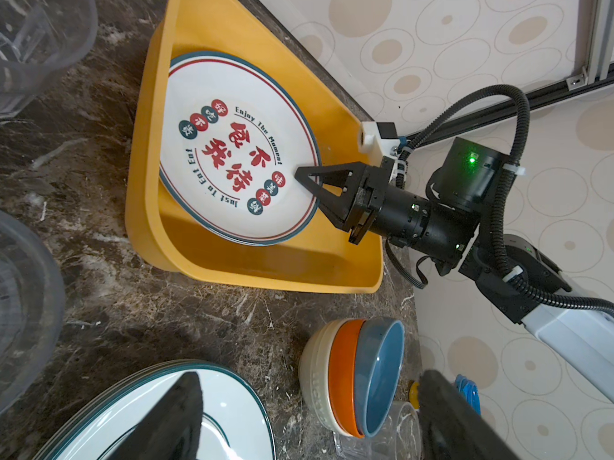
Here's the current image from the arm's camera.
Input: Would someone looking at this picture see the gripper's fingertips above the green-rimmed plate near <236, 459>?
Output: yep
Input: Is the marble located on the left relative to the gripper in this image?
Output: yep
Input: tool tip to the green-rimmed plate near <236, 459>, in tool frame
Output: left 61 millimetres, down 209 millimetres, forward 87 millimetres
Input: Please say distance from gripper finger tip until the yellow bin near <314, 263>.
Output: around 336 millimetres
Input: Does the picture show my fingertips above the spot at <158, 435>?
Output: yep
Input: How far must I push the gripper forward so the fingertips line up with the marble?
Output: around 141 millimetres
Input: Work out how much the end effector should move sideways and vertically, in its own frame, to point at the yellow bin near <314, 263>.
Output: right 12 millimetres, down 161 millimetres
